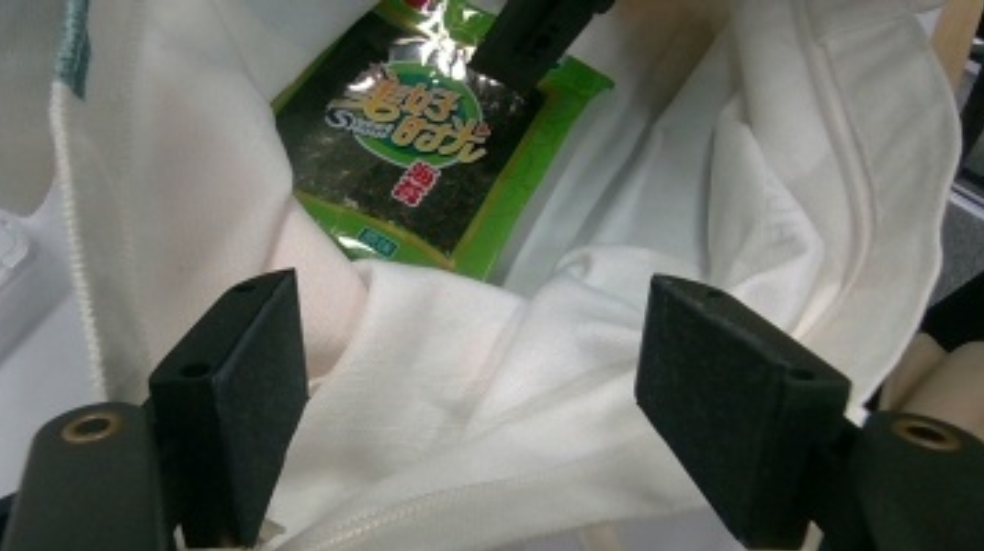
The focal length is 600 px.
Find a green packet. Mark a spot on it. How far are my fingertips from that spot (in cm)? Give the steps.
Where the fingertips would meet: pixel (459, 305), depth ≈ 10.8 cm
Green packet: pixel (423, 147), depth ≈ 21.5 cm
Ahead = object depth − fingertip depth = 21.5 − 10.8 = 10.7 cm
Right of the fingertips ≈ -0.8 cm
Down from the fingertips ≈ -6.1 cm
Distance = √(ahead² + right² + down²) = √(10.7² + (-0.8)² + (-6.1)²) = 12.3 cm
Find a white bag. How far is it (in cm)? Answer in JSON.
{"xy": [751, 177], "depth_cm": 19.8}
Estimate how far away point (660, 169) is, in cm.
24.1
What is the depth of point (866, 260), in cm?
17.8
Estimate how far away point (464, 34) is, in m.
0.24
